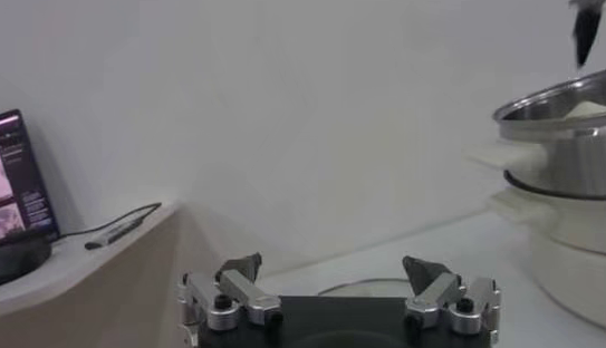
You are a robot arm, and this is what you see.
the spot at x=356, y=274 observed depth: 632 mm
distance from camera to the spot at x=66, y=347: 802 mm
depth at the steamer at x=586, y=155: 296 mm
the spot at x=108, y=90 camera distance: 697 mm
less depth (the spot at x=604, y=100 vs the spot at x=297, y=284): the spot at x=604, y=100
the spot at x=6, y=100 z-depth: 709 mm
